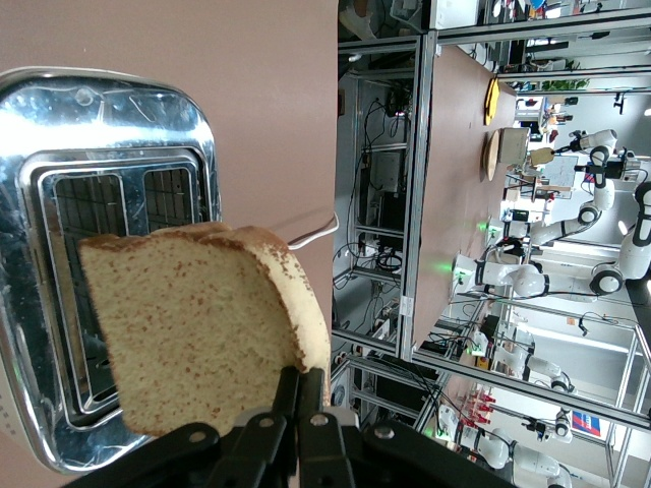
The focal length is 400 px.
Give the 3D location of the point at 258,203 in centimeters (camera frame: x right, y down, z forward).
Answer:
(-10.8, -6.6, 61.8)

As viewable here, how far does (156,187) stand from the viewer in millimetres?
274

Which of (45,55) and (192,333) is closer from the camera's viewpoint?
(192,333)

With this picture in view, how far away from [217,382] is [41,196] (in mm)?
129

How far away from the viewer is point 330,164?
78.6 cm

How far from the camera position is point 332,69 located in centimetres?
74.4

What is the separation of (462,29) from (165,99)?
4.181ft

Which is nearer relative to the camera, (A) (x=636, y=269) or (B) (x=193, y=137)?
(B) (x=193, y=137)

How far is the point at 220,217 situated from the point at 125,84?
111mm

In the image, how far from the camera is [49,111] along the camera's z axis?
192 mm

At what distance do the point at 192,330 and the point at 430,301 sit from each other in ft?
5.29

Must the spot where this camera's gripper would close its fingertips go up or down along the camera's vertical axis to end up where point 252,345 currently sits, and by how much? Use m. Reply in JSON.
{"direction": "up", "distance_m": 0.019}

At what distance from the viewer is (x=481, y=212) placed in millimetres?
2473

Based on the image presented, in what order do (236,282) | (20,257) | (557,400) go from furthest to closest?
(557,400), (20,257), (236,282)

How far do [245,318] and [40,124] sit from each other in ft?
0.47

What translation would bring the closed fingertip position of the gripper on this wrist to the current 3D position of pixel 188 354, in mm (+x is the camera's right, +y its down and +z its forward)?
(-53, -10, 16)

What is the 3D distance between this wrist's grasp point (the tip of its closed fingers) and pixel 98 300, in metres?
0.12

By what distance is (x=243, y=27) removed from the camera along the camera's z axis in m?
0.54

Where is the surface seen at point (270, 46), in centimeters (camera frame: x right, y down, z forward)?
(-8.7, -29.9, 58.7)

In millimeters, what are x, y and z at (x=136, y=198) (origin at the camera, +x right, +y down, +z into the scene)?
(-117, -29, 240)

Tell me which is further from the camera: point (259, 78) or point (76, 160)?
point (259, 78)

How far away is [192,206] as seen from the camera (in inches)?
11.04

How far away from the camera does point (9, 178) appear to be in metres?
0.18

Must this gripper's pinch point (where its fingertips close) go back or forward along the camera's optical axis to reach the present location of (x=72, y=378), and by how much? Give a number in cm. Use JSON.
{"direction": "forward", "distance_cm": 5.9}

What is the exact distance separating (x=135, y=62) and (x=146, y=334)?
344 millimetres

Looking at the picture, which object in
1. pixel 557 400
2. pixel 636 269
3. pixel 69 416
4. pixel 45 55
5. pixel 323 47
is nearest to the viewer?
pixel 69 416

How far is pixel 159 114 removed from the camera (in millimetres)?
243
